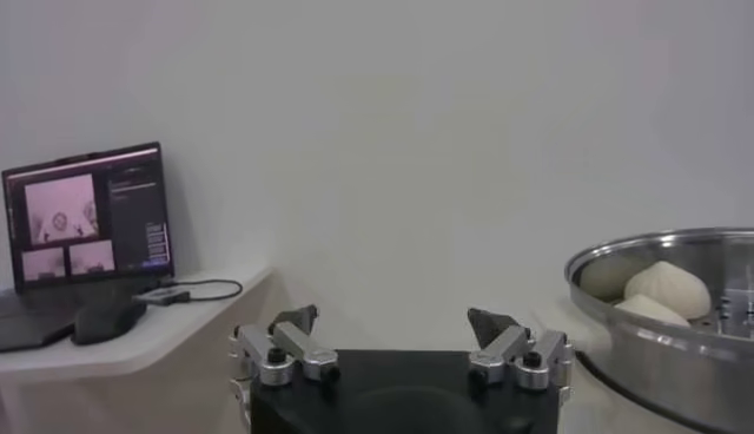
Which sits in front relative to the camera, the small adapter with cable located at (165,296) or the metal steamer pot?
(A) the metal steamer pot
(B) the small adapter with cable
(A)
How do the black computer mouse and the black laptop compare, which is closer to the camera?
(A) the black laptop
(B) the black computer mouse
(B)
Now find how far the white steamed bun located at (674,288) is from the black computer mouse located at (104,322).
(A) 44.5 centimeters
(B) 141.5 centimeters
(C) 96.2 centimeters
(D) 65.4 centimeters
(D)
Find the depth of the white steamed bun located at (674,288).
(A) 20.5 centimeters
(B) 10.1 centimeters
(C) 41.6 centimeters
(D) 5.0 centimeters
(C)
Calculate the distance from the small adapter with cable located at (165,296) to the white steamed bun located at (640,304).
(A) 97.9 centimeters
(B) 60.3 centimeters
(B)
